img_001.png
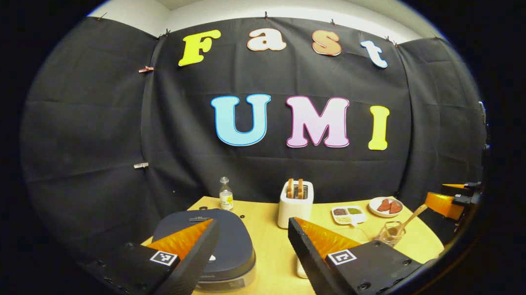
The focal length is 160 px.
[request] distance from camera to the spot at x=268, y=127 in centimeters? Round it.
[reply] roughly 81 centimeters
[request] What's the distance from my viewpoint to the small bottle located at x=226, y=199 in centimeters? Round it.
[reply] roughly 66 centimeters
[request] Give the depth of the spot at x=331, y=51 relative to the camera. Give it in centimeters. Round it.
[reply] roughly 69 centimeters
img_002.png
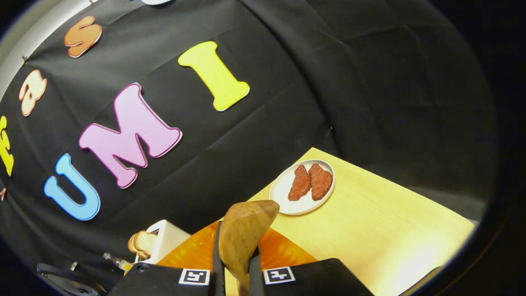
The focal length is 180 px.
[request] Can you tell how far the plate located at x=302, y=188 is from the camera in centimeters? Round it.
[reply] roughly 49 centimeters
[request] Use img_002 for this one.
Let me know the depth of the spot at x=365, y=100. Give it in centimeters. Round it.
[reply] roughly 68 centimeters
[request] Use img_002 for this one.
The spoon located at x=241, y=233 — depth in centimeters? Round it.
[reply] roughly 9 centimeters
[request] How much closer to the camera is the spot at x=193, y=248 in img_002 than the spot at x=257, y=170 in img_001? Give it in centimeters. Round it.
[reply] 74 centimeters
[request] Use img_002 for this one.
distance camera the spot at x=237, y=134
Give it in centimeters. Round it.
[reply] roughly 69 centimeters
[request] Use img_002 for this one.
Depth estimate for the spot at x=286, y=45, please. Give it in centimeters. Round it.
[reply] roughly 71 centimeters
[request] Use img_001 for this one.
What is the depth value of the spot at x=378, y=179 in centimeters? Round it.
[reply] roughly 73 centimeters
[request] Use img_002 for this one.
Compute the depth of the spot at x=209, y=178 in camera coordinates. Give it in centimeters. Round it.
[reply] roughly 66 centimeters
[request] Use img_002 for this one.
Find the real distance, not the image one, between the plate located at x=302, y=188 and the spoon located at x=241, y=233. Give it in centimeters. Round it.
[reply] roughly 42 centimeters
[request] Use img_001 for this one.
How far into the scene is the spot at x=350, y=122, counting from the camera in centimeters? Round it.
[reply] roughly 73 centimeters
